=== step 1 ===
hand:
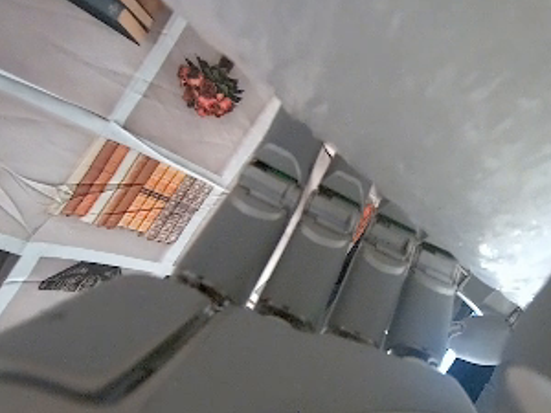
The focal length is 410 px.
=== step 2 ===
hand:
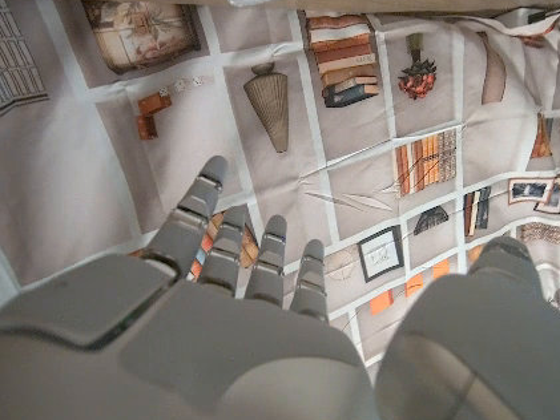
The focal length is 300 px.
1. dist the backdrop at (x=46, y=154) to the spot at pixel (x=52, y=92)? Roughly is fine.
Looks like 8 cm.
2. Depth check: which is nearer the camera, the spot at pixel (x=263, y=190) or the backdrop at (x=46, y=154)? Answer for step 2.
The backdrop at (x=46, y=154).
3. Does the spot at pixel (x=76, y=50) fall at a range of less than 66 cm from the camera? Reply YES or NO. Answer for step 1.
YES
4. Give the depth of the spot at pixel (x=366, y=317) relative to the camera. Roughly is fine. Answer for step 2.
67 cm.
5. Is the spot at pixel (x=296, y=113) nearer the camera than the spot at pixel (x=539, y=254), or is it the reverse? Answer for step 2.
The spot at pixel (x=296, y=113).
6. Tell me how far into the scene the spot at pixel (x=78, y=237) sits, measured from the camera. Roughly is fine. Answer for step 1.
About 61 cm from the camera.
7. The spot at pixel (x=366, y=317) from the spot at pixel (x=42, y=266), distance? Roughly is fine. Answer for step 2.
Around 61 cm, point to point.
